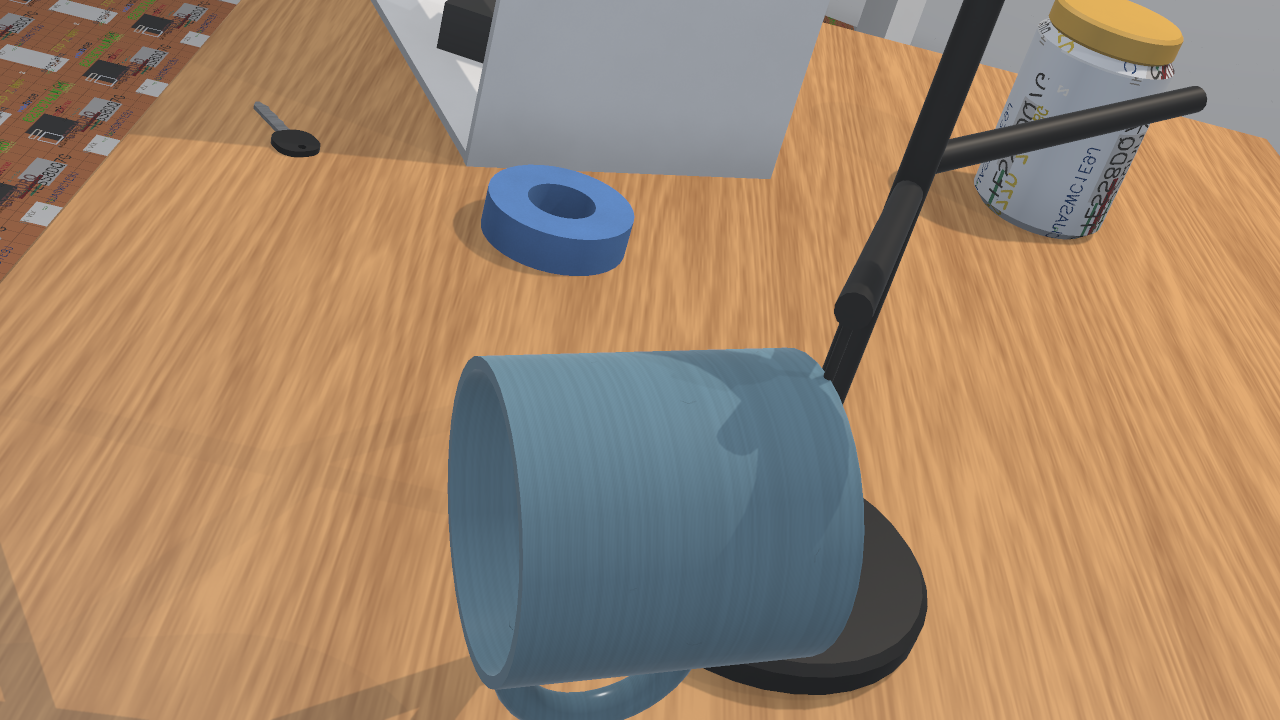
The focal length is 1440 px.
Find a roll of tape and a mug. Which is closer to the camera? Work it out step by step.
Roll of tape: pixel (549, 234), depth ≈ 63.0 cm
Mug: pixel (647, 520), depth ≈ 30.1 cm
Comparison: 30.1 < 63.0
Closer: mug
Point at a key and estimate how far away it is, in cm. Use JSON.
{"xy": [288, 137], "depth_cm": 67.8}
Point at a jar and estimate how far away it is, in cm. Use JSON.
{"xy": [1069, 79], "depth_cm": 76.3}
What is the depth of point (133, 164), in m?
0.63
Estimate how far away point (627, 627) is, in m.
0.31
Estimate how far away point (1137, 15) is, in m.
0.78
